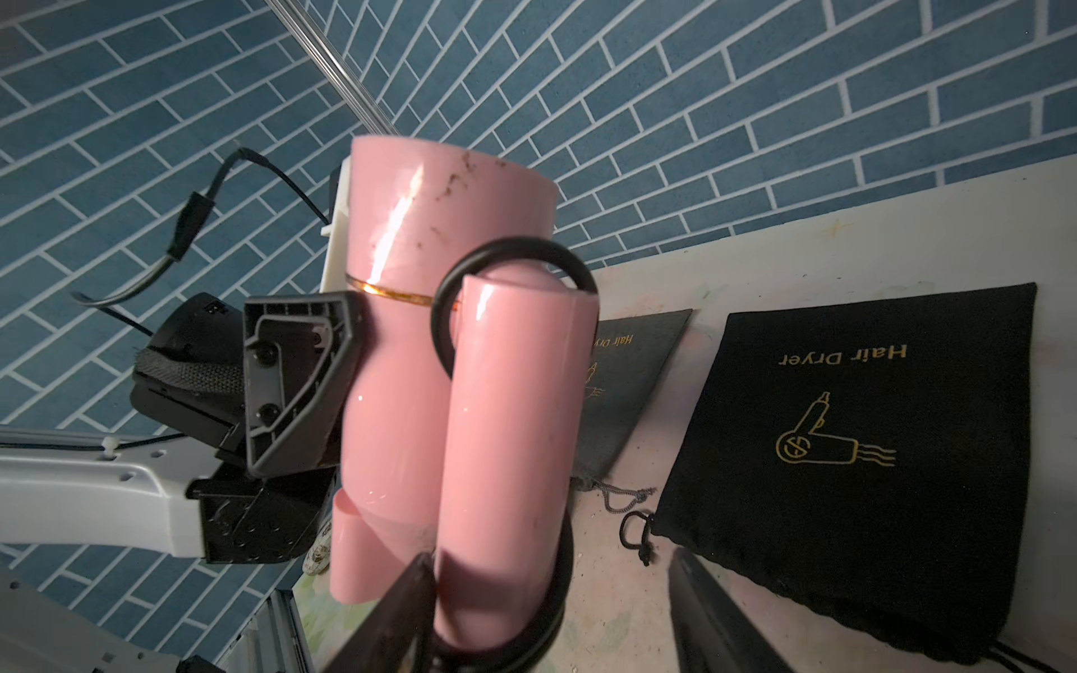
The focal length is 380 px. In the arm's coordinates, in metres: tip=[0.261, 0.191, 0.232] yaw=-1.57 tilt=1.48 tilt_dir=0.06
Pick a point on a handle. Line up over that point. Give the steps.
Handle: pixel (507, 437)
Going straight down, the gripper lands at: (545, 564)
Offset right in the picture ≈ 0.012 m, ignoring height (the point only appears left of the landing spot because of the viewpoint)
Offset up in the picture ≈ 0.008 m
Picture right, in the arm's axes = (cos(yaw), sin(yaw)) = (cos(-1.57), sin(-1.57)) = (0.001, -1.000)
Picture up, in the arm's axes = (-sin(yaw), cos(yaw)) = (1.000, 0.001)
Move = offset right · picture right + offset up · picture up = 0.012 · (0.001, -1.000) + 0.008 · (1.000, 0.001) = (0.008, -0.012) m
Target = tip + move = (0.261, 0.191) + (0.008, -0.012) = (0.269, 0.179) m
Length of the move = √(0.008² + (-0.012)²) = 0.014 m
Lined up before the move (within 0.02 m)? 0.014 < 0.02, so yes
